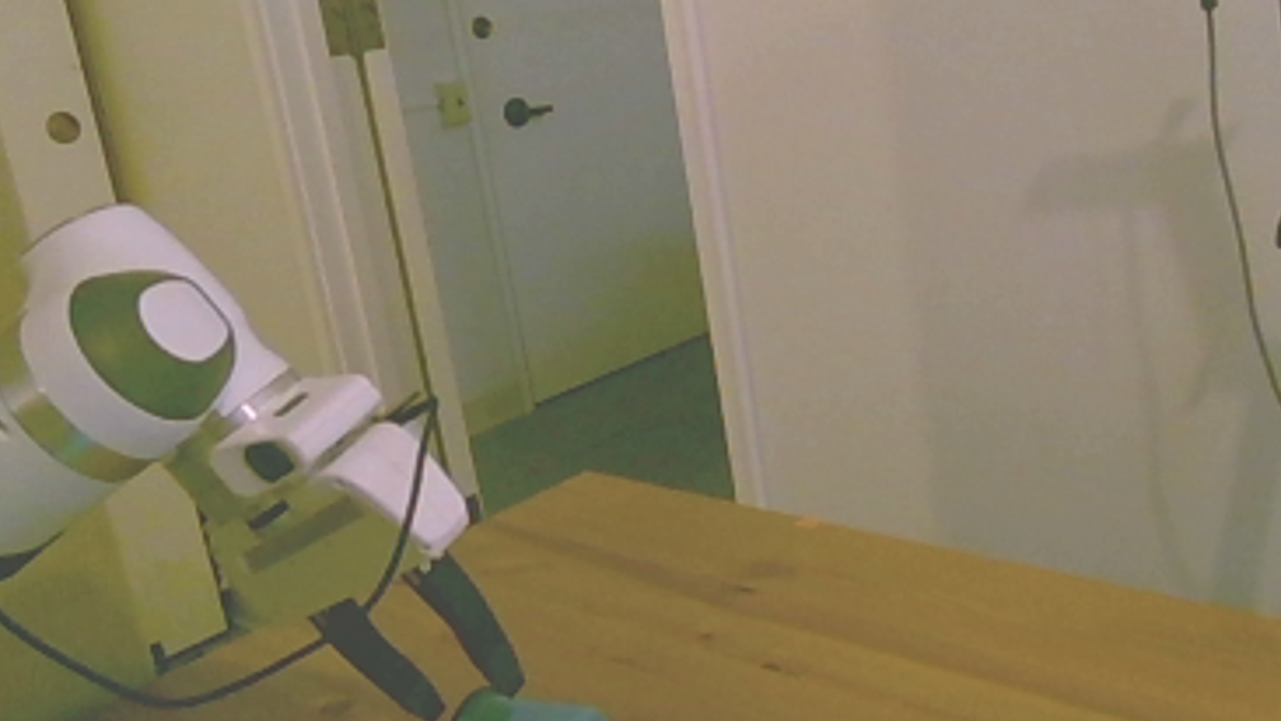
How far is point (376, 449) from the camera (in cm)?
74.1
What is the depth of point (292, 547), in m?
0.800
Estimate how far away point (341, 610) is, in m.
0.837
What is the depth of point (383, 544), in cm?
75.5
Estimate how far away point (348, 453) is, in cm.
73.4
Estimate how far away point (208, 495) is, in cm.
75.9
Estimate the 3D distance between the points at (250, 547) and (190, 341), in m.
0.189
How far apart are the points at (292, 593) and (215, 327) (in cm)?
19.6
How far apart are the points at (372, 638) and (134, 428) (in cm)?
24.0
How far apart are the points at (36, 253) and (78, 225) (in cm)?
2.5
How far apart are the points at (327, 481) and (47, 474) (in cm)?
13.3
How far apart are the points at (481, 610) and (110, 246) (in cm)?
28.2
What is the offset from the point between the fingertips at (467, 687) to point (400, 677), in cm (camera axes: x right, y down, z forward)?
-4.5, -0.2, 1.6
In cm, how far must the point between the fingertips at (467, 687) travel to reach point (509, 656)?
4.9
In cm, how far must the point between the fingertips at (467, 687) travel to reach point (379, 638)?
6.5
